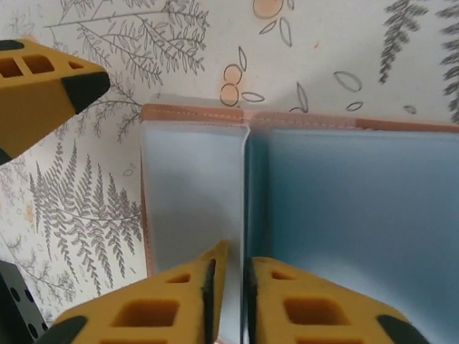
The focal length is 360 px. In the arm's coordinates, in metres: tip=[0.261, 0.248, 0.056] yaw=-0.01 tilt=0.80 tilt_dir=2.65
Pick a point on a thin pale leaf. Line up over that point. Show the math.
Thin pale leaf: pixel (243, 192)
Where the gripper would land: (303, 237)
Error right in the picture ≈ -0.022 m
Error up in the picture ≈ 0.013 m
Picture right, in the arm's axes = (cos(yaw), sin(yaw)) = (cos(-0.01), sin(-0.01)) = (1.000, -0.010)
Picture up, in the arm's axes = (-sin(yaw), cos(yaw)) = (0.010, 1.000)
Move = error right × picture right + error up × picture up = -0.022 × (1.000, -0.010) + 0.013 × (0.010, 1.000) = (-0.022, 0.013) m
New position = tip + move = (0.261, 0.248) + (-0.022, 0.013) = (0.239, 0.261) m
Length of the move = √((-0.022)² + 0.013²) = 0.026 m
Lined up before moving (within 0.02 m)? 0.026 ≥ 0.02, so no
